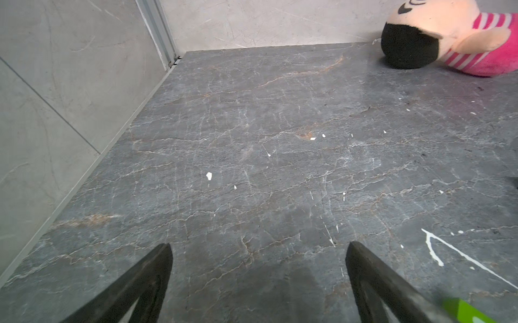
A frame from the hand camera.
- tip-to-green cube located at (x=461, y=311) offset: 5 in right, 1 in down and 0 in back
